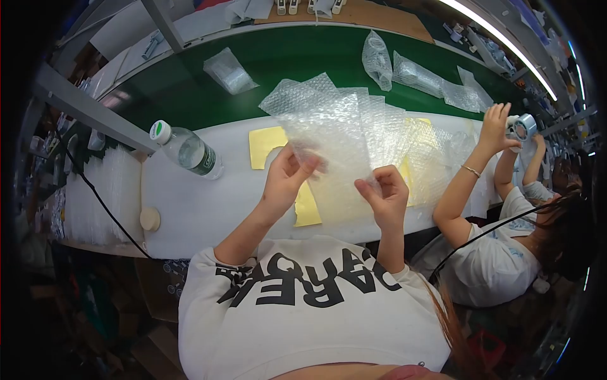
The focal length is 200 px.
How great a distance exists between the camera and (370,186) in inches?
10.56

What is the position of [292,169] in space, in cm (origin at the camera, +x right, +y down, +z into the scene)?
(-3.1, -3.6, 30.0)

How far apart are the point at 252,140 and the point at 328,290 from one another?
0.364m

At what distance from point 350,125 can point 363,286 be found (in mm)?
212

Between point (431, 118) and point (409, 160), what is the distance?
19.5cm

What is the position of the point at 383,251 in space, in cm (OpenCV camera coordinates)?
(12.4, 10.2, 31.1)

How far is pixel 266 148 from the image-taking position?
443mm

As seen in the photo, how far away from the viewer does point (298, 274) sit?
0.833 feet

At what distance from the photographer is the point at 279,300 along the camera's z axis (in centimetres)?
20.8

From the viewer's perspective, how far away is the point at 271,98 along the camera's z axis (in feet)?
1.489

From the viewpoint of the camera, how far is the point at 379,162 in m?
0.396

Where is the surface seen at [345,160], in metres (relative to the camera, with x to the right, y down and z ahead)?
(0.044, -0.042, 0.250)

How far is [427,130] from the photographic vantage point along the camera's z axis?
467 mm

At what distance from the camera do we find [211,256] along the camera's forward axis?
11.90 inches

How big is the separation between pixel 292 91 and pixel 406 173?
1.164 feet

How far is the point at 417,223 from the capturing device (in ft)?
1.435
